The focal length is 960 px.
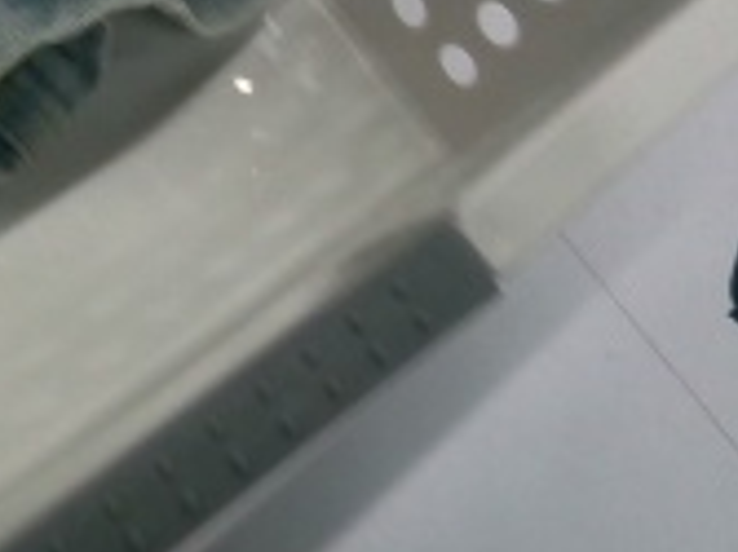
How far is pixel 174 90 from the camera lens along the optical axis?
192 mm

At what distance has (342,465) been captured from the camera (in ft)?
0.611

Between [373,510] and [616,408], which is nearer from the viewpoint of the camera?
[373,510]

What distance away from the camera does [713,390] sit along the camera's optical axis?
0.215 meters

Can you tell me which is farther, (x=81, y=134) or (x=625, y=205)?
(x=625, y=205)

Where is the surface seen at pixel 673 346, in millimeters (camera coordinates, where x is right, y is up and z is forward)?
(62, -14, 215)

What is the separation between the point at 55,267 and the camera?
175 millimetres

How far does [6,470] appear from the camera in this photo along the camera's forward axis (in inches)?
6.45

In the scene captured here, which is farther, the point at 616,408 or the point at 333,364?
the point at 616,408

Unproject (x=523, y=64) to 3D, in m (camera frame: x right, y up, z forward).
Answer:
(0.027, 0.038, 0.175)

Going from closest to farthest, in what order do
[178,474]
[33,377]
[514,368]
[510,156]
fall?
[178,474] → [510,156] → [33,377] → [514,368]

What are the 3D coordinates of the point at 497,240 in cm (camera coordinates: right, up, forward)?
(1.4, 0.4, 11.3)

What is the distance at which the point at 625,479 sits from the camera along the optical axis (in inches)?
8.02

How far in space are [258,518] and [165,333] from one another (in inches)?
1.49

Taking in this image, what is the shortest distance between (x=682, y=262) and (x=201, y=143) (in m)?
0.107

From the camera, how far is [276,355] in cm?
10.0

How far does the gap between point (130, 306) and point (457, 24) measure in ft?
0.266

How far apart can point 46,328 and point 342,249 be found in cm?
6.0

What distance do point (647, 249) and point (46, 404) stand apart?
13.0cm

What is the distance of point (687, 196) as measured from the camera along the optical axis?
0.226m

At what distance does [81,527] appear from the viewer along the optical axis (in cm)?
9.0

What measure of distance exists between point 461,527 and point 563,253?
2.42 inches

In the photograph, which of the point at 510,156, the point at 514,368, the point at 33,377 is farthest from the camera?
the point at 514,368
